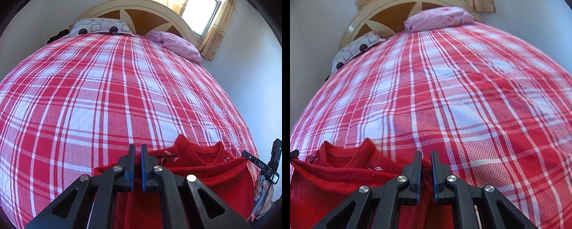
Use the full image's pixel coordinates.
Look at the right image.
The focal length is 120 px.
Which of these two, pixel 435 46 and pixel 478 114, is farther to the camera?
pixel 435 46

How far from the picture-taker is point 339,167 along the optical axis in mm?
154

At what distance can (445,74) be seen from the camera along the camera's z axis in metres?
0.275

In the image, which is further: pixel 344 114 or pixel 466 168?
pixel 344 114

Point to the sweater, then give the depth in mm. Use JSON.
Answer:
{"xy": [332, 177], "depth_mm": 134}

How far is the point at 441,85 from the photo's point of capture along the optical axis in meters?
0.246

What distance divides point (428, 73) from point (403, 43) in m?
0.467

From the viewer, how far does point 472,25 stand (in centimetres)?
75.0

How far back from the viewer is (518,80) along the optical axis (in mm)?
212

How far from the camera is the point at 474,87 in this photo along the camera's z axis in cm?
22.0

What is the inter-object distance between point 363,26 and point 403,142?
1.515 m

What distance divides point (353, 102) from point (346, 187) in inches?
9.54

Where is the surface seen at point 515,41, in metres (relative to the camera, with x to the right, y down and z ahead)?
(0.398, -0.352, 0.403)

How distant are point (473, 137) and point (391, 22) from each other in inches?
56.44

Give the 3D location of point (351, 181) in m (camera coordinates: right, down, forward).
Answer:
(-0.114, 0.096, 0.132)

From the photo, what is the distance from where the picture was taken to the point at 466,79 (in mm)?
243

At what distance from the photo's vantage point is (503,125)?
153 mm

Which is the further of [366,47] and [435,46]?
[366,47]
